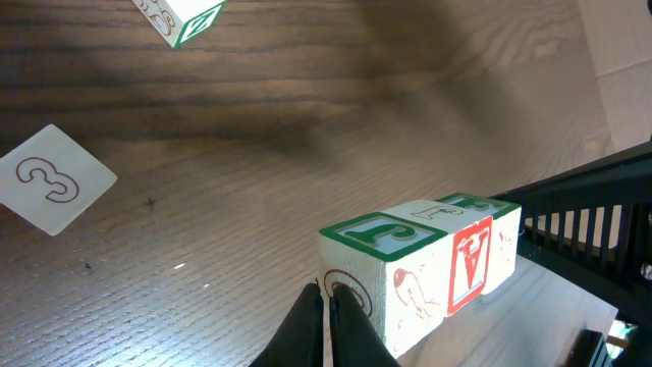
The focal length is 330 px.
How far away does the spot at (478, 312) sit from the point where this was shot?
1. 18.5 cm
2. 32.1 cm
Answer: 2
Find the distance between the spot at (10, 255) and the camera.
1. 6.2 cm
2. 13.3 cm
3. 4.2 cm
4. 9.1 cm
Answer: 2
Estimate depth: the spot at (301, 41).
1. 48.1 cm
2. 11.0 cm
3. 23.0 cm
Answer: 3
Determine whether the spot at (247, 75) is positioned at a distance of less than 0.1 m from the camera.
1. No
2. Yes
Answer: 1
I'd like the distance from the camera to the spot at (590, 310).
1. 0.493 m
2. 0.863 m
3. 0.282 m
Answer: 1
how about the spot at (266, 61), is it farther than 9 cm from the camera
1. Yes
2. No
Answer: 1
